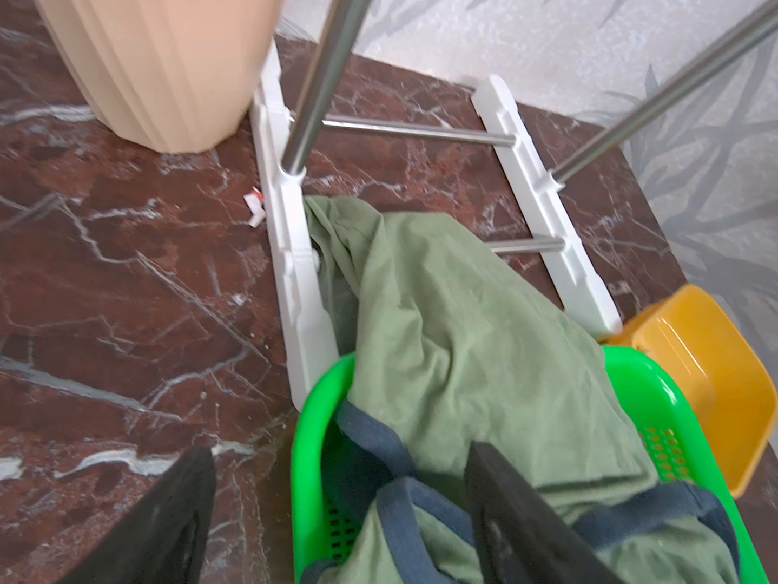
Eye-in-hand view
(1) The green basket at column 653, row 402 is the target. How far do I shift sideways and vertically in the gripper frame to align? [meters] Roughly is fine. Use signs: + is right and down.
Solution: 0.30, 0.18
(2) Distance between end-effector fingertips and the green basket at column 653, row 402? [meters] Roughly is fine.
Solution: 0.40
